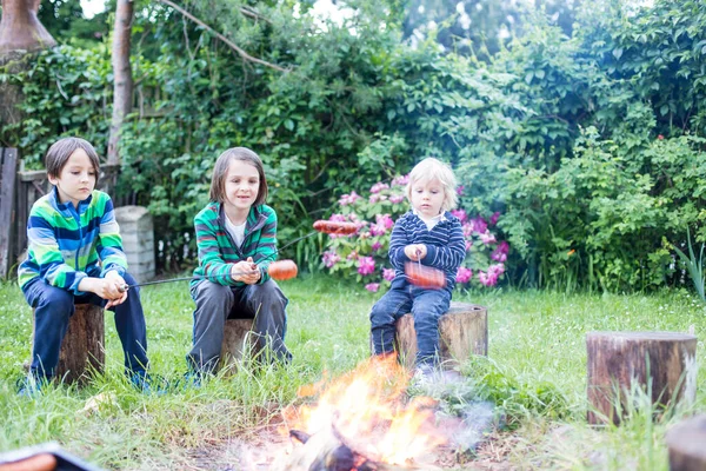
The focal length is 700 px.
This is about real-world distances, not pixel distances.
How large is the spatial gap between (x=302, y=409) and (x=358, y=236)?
3.70m

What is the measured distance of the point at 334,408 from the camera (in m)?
2.79

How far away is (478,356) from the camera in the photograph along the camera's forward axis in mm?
3410

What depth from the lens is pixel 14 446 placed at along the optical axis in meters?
2.48

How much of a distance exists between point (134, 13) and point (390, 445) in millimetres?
6616

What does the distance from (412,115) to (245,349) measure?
429cm

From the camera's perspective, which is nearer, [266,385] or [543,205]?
[266,385]

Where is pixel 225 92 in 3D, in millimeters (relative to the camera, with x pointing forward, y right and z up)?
(7566, -1376, 1540)

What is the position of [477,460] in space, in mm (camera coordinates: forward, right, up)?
(2633, 465, -845)

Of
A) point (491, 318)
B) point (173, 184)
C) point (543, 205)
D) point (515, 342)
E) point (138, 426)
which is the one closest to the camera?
point (138, 426)

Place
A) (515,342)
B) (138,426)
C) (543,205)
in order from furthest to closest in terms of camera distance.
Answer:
(543,205)
(515,342)
(138,426)

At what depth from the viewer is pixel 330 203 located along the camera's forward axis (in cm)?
759

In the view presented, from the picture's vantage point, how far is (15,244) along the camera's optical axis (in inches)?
274

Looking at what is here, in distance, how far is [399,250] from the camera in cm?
377

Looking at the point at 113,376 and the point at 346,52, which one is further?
the point at 346,52

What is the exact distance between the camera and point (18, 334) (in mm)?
4719

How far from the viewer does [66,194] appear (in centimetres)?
347

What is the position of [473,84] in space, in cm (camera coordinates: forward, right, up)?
(691, 119, 149)

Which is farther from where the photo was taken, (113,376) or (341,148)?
(341,148)

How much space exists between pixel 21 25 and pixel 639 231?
729 centimetres

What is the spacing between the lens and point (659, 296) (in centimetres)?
591

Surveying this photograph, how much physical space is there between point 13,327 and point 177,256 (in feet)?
10.0

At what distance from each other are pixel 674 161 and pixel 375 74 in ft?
9.85
